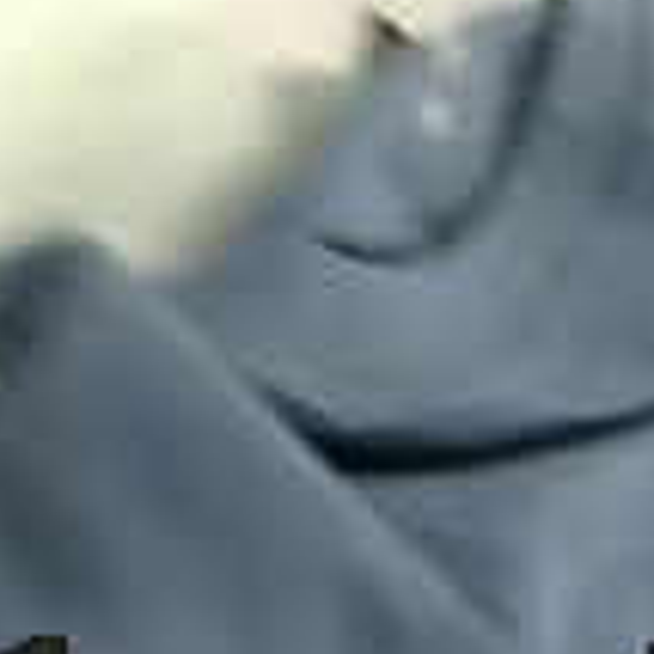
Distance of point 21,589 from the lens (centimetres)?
About 26.0 centimetres from the camera.
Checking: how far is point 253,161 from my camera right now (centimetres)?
Around 28.7 centimetres.
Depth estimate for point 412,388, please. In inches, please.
About 12.3 inches.
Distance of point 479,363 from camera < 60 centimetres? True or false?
true
